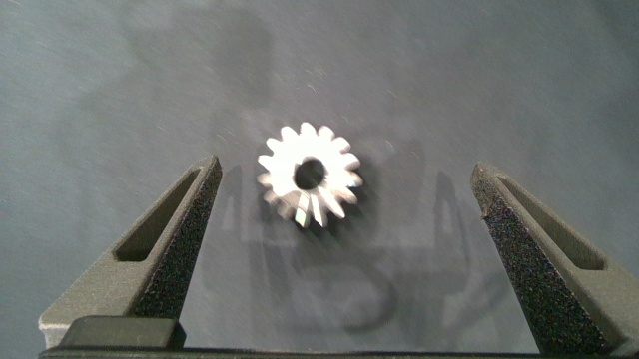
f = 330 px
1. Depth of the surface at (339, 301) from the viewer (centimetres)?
16.4 cm
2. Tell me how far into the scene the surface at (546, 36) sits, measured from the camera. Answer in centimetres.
16.8 cm
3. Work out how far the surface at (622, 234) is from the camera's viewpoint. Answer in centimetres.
17.1 cm
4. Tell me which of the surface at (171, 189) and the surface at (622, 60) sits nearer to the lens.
the surface at (171, 189)
